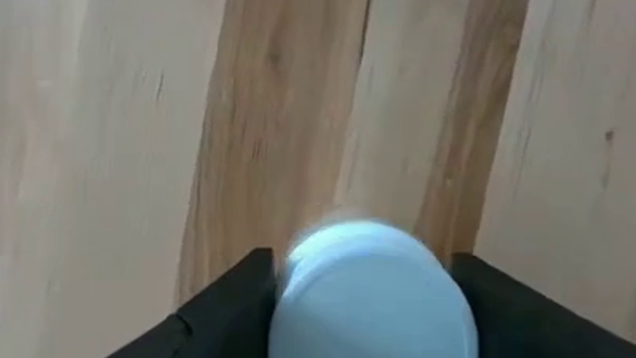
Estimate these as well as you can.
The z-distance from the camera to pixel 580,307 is 15.5 cm.
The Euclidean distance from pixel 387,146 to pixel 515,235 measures 4.7 cm.
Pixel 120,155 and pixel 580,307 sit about 15.2 cm from each other.
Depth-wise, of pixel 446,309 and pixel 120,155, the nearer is pixel 446,309.
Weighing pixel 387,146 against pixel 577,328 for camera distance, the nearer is pixel 577,328.
